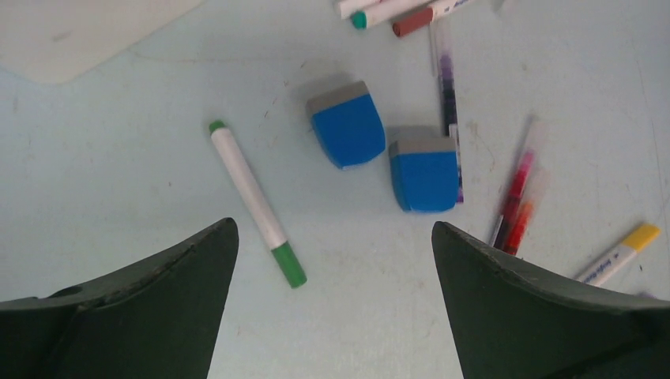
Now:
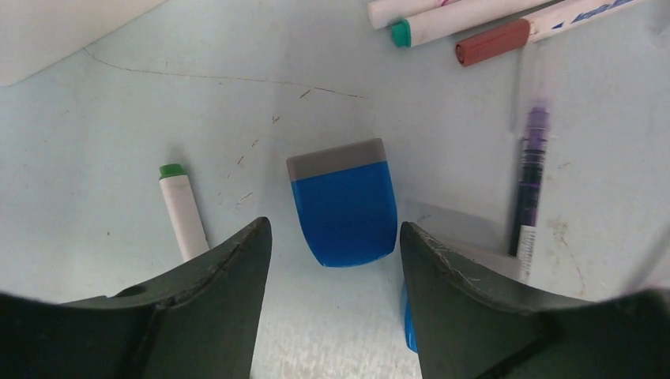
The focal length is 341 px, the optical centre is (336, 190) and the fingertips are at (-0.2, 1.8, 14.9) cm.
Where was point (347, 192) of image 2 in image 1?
[349, 115]
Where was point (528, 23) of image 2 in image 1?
[431, 8]
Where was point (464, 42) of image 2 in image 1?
[397, 22]
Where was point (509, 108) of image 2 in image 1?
[429, 60]
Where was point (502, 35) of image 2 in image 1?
[418, 16]
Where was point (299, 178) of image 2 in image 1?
[315, 112]
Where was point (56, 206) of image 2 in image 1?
[120, 171]
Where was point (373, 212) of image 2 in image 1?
[367, 124]
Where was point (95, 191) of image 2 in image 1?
[153, 153]
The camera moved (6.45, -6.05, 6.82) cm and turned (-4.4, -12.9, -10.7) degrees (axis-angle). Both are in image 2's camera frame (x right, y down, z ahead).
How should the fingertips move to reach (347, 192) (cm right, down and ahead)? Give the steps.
Same point in image 1: (349, 115)
Lens distortion: small
Corrected for the turn = (349, 115) rotated by (4.4, 12.9, 10.7) degrees = (446, 95)
Parallax in x = 446 - 347 = 99 px
Pixels from centre = 446 - 336 = 110 px
Depth = (focal length * move right - pixels from centre * move ahead) / parallax = (341 * 6.45 - 110 * 6.82) / 99 = (2199.45 - 750.2) / 99 = 1449.25 / 99 = 14.6 cm
Right of the camera = (x - centre x) * depth / focal length = (347 - 336) * 14.6 / 341 = 0.5 cm
Down from the camera = (y - centre y) * depth / focal length = (192 - 190) * 14.6 / 341 = 0.1 cm
From the fingertips = (right, down, depth) - fingertips = (0.5, 0.1, 14.6) - (-0.2, 1.8, 14.9) = (0.7, -1.7, -0.3) cm
Between the fingers? maybe
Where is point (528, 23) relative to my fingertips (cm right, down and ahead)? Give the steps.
Same point in image 1: (431, 8)
Lens distortion: small
Corrected for the turn = (431, 8) rotated by (4.4, 12.9, 10.7) degrees = (569, -18)
Parallax in x = 569 - 528 = 41 px
Pixels from centre = 569 - 336 = 233 px
Depth = (focal length * move right - pixels from centre * move ahead) / parallax = (341 * 6.45 - 233 * 6.82) / 41 = (2199.45 - 1589.06) / 41 = 610.39 / 41 = 14.9 cm
Right of the camera ≈ 8.5 cm
Down from the camera ≈ -7.4 cm
From the fingertips = (right, down, depth) - fingertips = (8.5, -7.4, 14.9) - (-0.2, 1.8, 14.9) = (8.7, -9.2, 0.0) cm
Between the fingers? no
